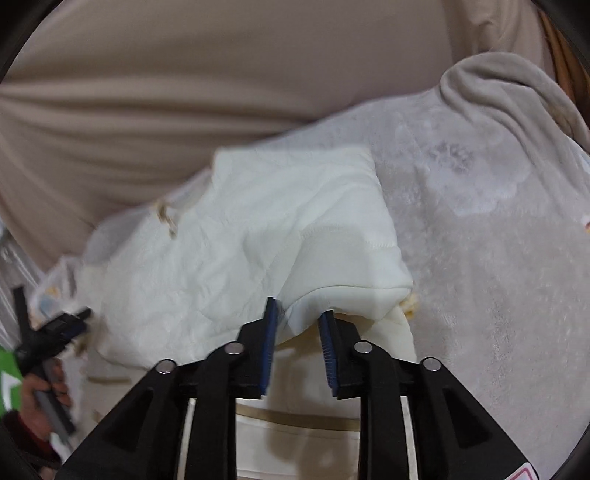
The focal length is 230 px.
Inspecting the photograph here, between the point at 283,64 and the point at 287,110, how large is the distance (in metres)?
0.094

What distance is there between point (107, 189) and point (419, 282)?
64.2cm

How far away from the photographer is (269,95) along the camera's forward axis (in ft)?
1.106

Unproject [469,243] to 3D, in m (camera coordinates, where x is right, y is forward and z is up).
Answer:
(0.150, 0.158, 0.004)

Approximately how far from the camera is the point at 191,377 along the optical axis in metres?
0.066

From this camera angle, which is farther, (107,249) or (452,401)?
(107,249)

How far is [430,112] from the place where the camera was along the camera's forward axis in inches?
9.97

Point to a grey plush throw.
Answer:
[498,85]

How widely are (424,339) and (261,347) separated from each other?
0.119m

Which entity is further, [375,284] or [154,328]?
[154,328]

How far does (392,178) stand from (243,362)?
229 millimetres

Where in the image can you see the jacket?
(295, 207)

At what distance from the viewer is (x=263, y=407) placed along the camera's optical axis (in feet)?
0.474

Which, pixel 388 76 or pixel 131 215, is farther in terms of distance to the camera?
pixel 131 215

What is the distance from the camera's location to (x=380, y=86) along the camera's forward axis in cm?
33.3

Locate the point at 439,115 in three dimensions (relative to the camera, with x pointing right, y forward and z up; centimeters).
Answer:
(20.6, 24.2, 19.2)

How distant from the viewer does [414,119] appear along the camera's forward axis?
0.865 feet

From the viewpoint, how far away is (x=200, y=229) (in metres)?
0.250

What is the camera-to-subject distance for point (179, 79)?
0.873 ft

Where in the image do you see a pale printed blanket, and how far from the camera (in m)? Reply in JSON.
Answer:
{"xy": [479, 222], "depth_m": 0.163}
